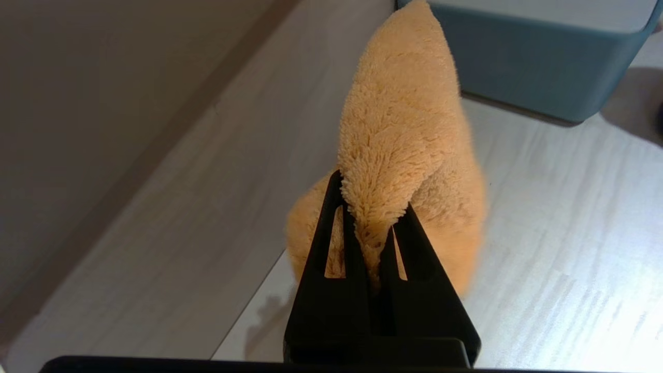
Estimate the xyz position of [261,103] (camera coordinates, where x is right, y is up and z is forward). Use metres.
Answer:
(-0.043, 0.053, 0.203)

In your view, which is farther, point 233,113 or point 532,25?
point 532,25

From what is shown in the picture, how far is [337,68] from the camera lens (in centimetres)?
25.2

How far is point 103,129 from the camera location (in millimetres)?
143

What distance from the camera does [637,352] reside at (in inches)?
7.83

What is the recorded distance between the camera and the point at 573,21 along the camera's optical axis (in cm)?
20.4

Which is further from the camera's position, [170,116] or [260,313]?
[260,313]

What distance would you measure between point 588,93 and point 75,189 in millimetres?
319

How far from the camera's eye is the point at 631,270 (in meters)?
0.216

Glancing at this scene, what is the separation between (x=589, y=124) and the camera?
0.265 meters

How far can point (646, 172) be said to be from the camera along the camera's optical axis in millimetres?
239

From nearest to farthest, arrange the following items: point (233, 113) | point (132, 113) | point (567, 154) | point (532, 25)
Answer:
point (132, 113) → point (233, 113) → point (532, 25) → point (567, 154)

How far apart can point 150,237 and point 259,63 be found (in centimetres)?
11.2

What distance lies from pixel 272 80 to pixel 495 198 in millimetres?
188

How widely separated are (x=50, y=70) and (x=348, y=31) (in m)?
0.182

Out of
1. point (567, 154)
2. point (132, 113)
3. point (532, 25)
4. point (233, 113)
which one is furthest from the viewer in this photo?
point (567, 154)

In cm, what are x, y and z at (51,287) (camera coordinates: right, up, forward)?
(-12.4, -4.3, 14.7)

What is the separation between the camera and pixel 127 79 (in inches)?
5.61

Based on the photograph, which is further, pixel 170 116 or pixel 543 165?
pixel 543 165

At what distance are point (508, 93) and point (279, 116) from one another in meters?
0.192

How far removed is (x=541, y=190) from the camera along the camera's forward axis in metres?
0.253

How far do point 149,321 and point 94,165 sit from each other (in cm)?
10.2

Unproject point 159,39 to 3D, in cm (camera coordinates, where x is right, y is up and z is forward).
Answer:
(-7.6, 6.7, 14.7)
